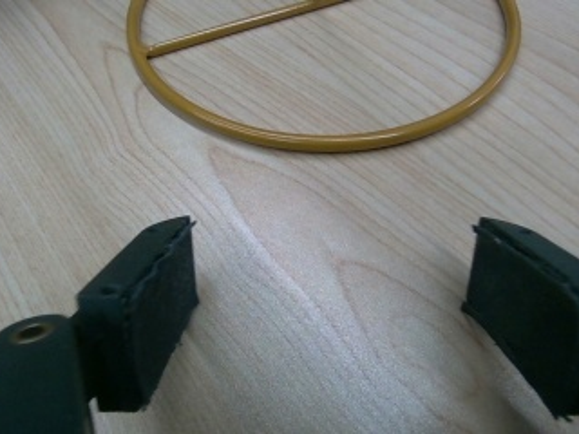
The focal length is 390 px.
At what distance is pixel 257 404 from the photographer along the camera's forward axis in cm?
9.3

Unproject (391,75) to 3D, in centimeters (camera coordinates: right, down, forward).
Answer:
(3.9, -5.4, 14.8)

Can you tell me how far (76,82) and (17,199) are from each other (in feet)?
0.17

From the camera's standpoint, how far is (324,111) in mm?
139

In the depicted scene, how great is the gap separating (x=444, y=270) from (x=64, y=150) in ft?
0.42

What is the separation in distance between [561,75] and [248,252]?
0.14m

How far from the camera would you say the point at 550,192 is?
0.12 meters

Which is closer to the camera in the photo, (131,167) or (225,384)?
(225,384)

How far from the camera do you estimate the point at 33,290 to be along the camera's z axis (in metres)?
0.11

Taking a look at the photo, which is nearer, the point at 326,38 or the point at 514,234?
the point at 514,234

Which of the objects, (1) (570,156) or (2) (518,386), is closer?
(2) (518,386)

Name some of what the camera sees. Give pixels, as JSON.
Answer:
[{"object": "base ring", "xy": [322, 141]}]

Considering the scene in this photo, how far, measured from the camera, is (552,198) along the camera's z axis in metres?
0.12

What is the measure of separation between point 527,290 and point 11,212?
14.0cm

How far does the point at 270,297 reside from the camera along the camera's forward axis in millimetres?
106

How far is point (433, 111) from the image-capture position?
0.14 metres

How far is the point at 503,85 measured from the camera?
0.14 meters

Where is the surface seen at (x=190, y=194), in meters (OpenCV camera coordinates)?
(-0.031, -0.007, 0.123)
